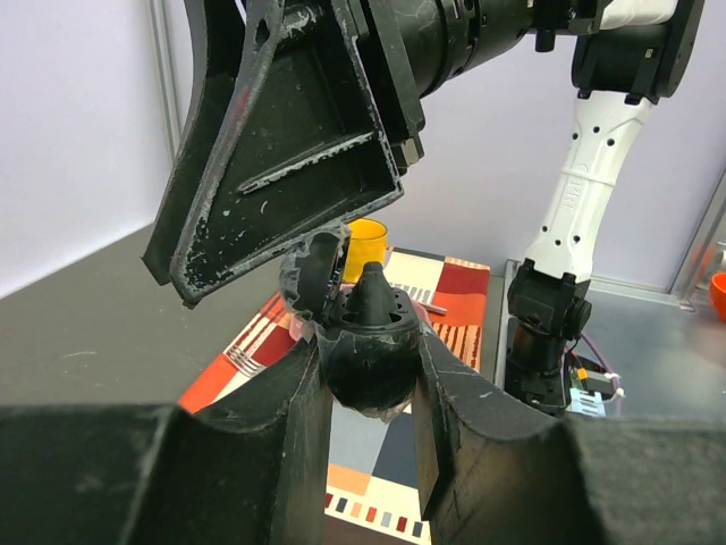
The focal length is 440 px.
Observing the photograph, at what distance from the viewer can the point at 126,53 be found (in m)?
0.802

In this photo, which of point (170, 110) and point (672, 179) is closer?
point (672, 179)

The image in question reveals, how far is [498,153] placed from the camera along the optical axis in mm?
774

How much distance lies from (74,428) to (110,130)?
3.056 feet

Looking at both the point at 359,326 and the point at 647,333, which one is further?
the point at 647,333

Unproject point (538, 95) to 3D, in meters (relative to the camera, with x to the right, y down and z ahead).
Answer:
(0.277, -0.289, 0.718)

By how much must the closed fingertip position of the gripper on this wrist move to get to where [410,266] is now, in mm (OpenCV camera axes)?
(73, -32, 648)

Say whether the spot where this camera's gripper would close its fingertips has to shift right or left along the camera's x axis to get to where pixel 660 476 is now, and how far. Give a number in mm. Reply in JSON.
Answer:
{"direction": "right", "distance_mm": 19}

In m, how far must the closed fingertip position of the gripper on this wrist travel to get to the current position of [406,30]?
0.110

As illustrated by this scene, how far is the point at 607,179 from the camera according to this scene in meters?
0.444

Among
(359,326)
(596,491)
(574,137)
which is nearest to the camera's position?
(596,491)

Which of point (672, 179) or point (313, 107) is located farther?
point (672, 179)

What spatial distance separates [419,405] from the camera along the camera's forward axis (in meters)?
0.079

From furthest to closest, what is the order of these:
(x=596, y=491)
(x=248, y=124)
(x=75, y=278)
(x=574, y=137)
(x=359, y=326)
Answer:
(x=75, y=278) > (x=574, y=137) > (x=248, y=124) > (x=359, y=326) > (x=596, y=491)

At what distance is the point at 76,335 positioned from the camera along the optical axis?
0.583 metres

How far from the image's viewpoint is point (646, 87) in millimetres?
407

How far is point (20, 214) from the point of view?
67.8 cm

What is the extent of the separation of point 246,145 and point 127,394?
1.536 feet

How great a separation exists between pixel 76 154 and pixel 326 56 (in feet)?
2.580

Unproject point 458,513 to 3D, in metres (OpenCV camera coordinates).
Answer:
(0.006, 0.016, 0.029)

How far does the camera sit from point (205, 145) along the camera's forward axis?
0.536ft

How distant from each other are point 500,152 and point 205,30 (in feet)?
2.258

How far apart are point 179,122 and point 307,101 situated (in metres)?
0.912

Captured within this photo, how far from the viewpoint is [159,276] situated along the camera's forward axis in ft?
0.524

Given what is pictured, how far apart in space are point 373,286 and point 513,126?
729mm

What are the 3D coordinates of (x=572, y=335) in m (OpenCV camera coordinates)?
(0.232, 0.071, 0.502)

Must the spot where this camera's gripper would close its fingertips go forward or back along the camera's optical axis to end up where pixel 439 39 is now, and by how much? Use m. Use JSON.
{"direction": "forward", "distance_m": 0.024}
